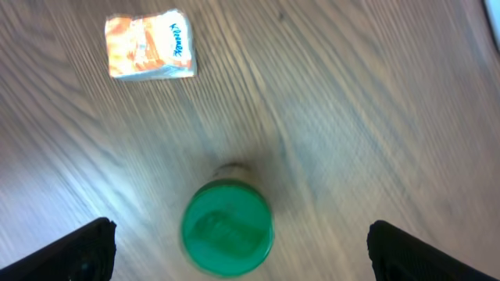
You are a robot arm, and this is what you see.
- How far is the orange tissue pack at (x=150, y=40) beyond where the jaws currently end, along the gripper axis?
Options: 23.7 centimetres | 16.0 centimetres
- 16.0 centimetres
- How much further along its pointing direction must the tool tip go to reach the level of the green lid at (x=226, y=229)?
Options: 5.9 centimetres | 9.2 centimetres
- 5.9 centimetres
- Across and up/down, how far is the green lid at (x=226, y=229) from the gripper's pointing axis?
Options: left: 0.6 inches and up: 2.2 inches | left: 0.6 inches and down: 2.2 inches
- left: 0.6 inches and down: 2.2 inches
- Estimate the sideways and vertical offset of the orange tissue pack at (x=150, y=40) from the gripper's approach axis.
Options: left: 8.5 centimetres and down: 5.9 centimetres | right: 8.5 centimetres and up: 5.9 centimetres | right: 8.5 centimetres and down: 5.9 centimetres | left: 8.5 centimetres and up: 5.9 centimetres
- left: 8.5 centimetres and up: 5.9 centimetres
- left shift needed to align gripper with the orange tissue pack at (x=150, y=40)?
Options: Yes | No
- Yes
